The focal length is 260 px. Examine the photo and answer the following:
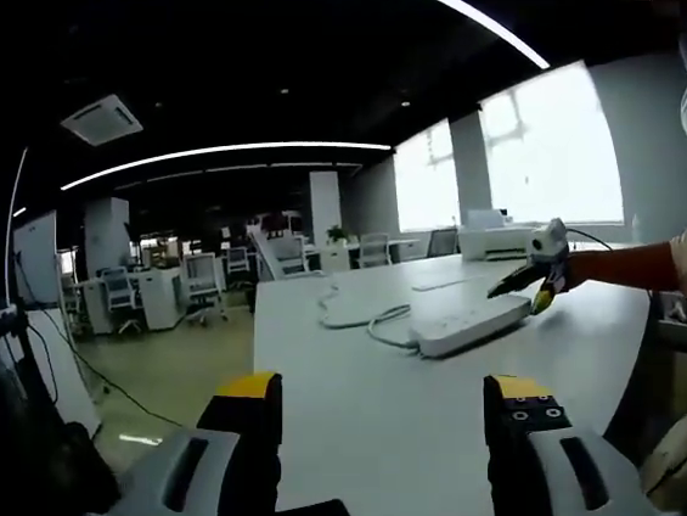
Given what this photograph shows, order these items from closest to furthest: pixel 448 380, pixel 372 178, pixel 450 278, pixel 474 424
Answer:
1. pixel 474 424
2. pixel 448 380
3. pixel 450 278
4. pixel 372 178

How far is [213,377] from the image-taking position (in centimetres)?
167.1

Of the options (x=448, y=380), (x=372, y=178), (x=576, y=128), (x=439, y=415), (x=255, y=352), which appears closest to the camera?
(x=439, y=415)

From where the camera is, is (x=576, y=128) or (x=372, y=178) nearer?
(x=576, y=128)

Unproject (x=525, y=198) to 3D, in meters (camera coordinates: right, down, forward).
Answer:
(2.094, -0.705, 2.367)

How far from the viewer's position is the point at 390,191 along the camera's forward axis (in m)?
5.225

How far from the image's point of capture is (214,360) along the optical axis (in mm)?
1979

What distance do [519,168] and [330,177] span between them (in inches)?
178.79

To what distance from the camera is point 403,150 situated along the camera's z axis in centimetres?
463.0

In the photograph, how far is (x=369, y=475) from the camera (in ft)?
0.449

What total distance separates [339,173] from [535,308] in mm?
6860

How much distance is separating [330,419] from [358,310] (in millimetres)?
373

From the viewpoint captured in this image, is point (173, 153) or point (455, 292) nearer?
point (455, 292)

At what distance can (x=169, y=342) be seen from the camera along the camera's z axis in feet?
7.737

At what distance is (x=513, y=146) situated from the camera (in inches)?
93.50

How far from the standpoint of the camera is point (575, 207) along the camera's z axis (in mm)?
1769

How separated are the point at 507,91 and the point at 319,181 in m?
4.606

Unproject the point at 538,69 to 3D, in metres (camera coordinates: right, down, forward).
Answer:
(2.074, -2.167, 1.632)

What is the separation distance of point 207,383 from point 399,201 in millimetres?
4536

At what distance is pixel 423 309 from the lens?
530 mm

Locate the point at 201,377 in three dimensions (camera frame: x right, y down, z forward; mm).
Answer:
(-1172, 934, 1655)

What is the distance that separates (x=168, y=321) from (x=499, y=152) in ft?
15.680
